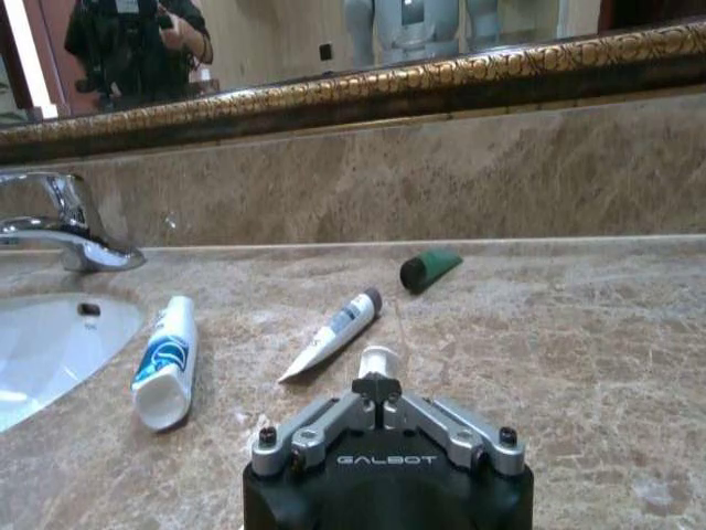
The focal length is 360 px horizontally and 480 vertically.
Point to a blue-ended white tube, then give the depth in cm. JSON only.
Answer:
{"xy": [166, 361], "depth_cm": 25.6}

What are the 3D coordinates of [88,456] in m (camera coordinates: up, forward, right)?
(-0.094, 0.245, -0.183)

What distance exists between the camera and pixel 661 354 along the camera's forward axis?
0.264 metres

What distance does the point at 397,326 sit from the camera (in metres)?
0.338

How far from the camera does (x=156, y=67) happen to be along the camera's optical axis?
1.400m

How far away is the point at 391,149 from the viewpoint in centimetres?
48.7

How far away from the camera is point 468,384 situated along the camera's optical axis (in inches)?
10.37

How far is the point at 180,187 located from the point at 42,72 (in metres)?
2.091

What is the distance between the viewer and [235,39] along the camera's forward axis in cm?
222.5

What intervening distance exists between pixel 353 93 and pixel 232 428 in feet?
1.149

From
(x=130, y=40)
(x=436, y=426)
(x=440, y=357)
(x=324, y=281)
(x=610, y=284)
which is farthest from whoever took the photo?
(x=130, y=40)

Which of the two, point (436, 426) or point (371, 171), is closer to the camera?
point (436, 426)

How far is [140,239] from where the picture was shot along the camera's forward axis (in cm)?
62.8

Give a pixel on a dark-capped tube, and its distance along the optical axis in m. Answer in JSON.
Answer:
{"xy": [330, 331], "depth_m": 0.303}

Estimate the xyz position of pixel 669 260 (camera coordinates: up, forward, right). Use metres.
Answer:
(0.010, 0.380, 0.332)

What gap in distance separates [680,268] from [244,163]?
54.5 cm

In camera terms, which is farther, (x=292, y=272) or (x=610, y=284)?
(x=292, y=272)

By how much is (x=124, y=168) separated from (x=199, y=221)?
0.497 ft

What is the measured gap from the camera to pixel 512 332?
30.8 centimetres
